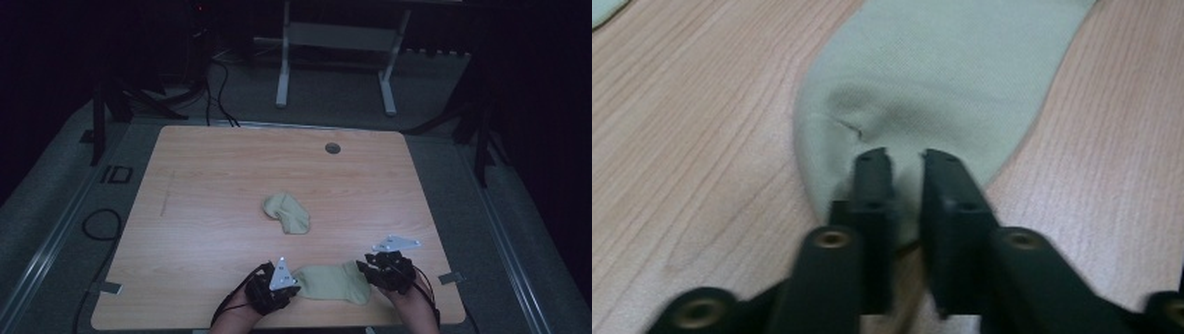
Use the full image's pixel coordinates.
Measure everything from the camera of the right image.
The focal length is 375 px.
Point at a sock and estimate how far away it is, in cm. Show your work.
Position in the image: (953, 58)
Opposite edges: (860, 11), (1030, 126)
Size in the image = sqrt((1030 - 860)**2 + (126 - 11)**2) = 205 px
True size ~ 7.8 cm
Distance = focal length * true size / size in the image = 375 * 7.8 / 205 = 14.3 cm
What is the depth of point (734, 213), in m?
0.112
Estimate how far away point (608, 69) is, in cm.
13.6
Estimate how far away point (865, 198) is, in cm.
7.7
